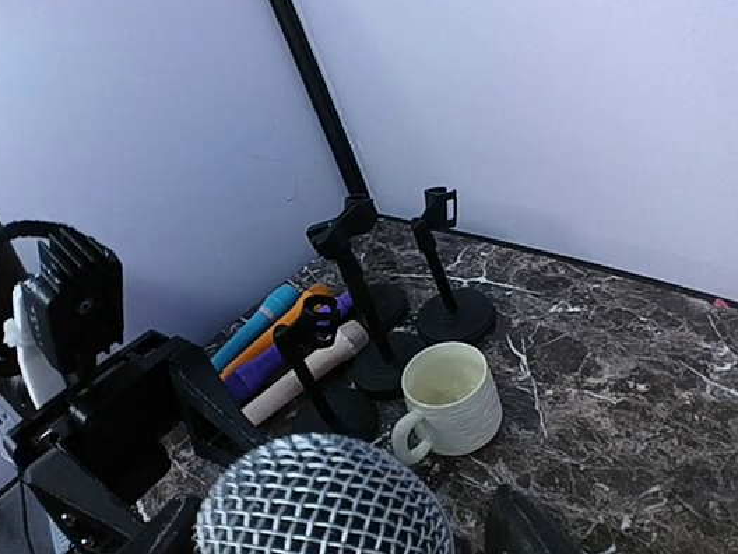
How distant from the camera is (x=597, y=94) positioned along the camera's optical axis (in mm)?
520

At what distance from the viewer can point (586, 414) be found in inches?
18.50

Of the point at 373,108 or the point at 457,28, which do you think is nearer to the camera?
the point at 457,28

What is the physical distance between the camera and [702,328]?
1.610 ft

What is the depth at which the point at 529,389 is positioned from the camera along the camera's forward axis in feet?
1.73

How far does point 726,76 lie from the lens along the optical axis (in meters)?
0.38

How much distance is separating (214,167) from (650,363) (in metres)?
0.76

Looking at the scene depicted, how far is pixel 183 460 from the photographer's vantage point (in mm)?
601

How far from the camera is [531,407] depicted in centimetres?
50.5

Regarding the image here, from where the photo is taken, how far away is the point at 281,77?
2.834 feet

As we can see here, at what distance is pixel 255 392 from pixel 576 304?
0.46 metres

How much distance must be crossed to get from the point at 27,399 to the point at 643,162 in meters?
0.65

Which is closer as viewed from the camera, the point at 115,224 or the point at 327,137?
the point at 115,224

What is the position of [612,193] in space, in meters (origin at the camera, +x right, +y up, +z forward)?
(0.333, 0.112, 0.589)

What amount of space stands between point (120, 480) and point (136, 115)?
0.68m

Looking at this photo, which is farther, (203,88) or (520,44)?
(203,88)

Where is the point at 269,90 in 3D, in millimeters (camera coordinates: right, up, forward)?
(-188, 356, 853)
